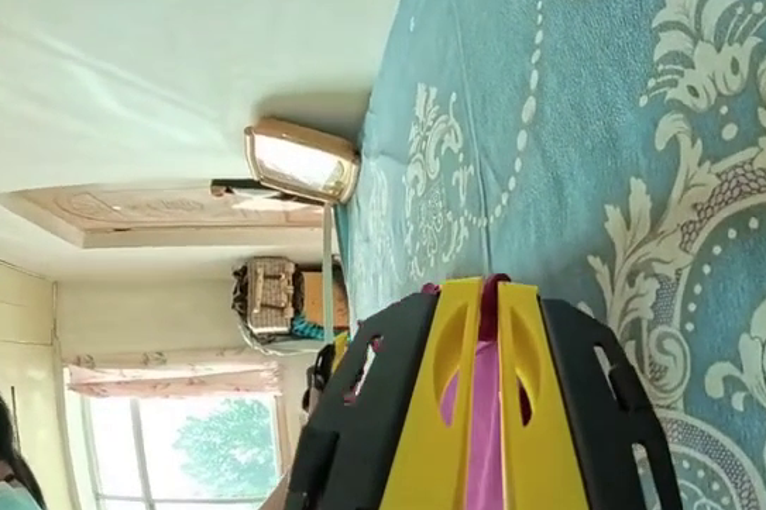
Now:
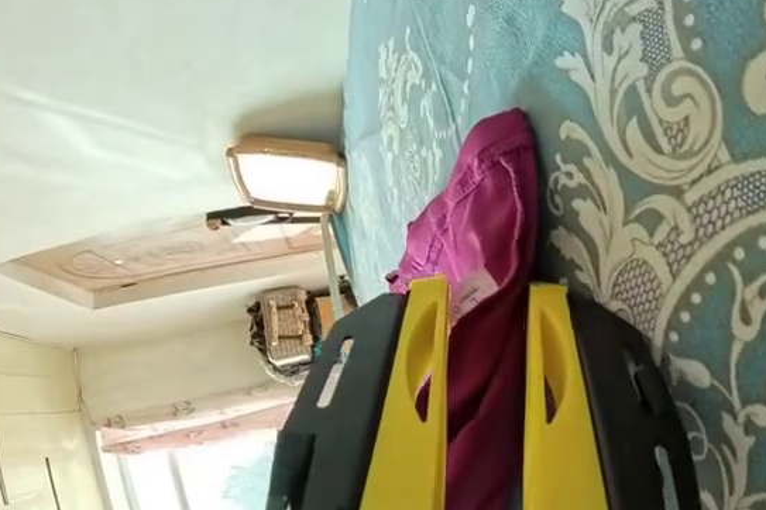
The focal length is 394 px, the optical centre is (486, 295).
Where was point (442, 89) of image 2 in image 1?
[479, 178]
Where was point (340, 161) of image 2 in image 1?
[355, 159]
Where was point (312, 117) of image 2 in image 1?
[334, 111]
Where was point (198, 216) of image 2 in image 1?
[204, 180]
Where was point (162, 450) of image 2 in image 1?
[128, 396]
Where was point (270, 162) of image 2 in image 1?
[285, 147]
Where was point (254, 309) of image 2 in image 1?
[240, 273]
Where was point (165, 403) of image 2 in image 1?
[138, 350]
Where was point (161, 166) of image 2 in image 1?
[177, 131]
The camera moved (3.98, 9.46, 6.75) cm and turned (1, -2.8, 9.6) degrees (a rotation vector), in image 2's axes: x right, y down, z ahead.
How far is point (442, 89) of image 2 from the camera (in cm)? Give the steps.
Same point in image 1: (479, 178)
Lens distortion: too large to triangulate
Depth by eye ≈ 39.4 cm
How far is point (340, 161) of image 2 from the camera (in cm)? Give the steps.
Same point in image 1: (355, 159)
Lens distortion: too large to triangulate
Depth by eye ≈ 143.1 cm
